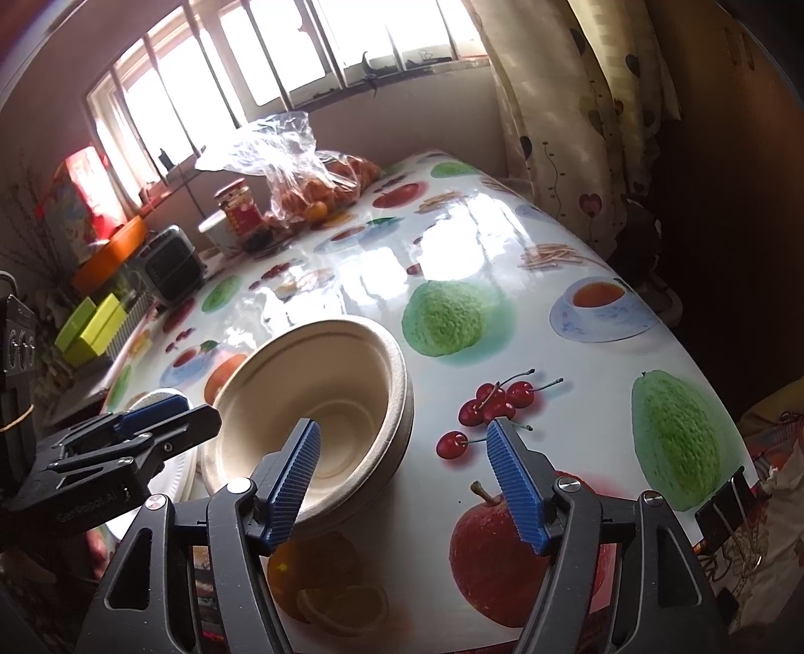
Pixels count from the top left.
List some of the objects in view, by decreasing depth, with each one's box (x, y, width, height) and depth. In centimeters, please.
white cup: [198, 210, 43, 47]; 48.9 cm
clear plastic bag: [196, 112, 184, 111]; 46.5 cm
glass jar: [215, 179, 49, 61]; 43.7 cm
beige paper bowl: [200, 317, 214, 218]; 19.3 cm

